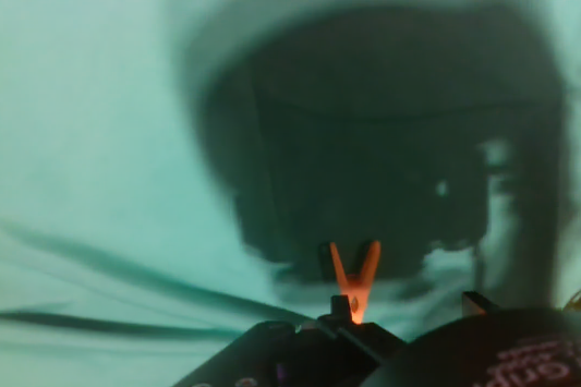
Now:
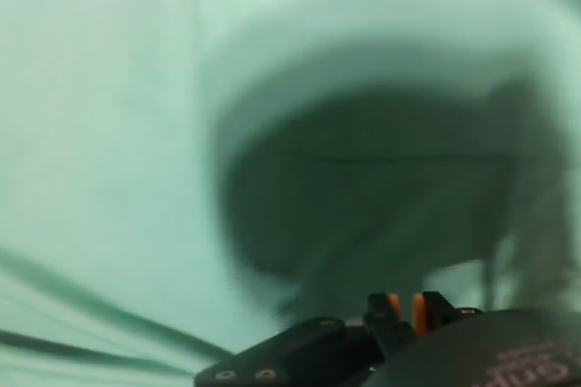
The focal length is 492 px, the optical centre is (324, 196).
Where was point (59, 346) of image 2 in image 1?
[135, 325]
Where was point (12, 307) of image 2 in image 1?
[86, 294]
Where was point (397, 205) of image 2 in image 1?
[449, 156]
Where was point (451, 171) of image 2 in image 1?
[503, 116]
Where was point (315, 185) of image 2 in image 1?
[367, 146]
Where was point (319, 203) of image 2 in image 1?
[372, 163]
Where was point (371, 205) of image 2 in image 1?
[423, 159]
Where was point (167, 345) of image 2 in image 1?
[237, 313]
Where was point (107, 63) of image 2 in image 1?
[149, 45]
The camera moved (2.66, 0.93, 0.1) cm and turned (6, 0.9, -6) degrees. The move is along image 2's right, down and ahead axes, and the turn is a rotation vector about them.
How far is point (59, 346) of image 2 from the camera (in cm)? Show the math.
In image 1: (135, 325)
Lens distortion: small
With the camera's turn undone = (135, 325) rotated by (-6, -0.9, 6) degrees = (104, 361)
Parallax in x = 104 - 59 = 45 px
Pixels from centre = 104 - 324 = -220 px
Depth = (focal length * move right - pixels from centre * move ahead) / parallax = (492 * 2.66 - (-220) * 0.1) / 45 = (1308.72 - (-22)) / 45 = 1330.72 / 45 = 29.6 cm
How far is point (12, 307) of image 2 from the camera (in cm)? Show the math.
In image 1: (86, 294)
Lens distortion: small
With the camera's turn undone = (86, 294) rotated by (-6, -0.9, 6) degrees = (58, 323)
Parallax in x = 58 - 12 = 46 px
Pixels from centre = 58 - 324 = -266 px
Depth = (focal length * move right - pixels from centre * move ahead) / parallax = (492 * 2.66 - (-266) * 0.1) / 46 = (1308.72 - (-26.6)) / 46 = 1335.32 / 46 = 29.0 cm
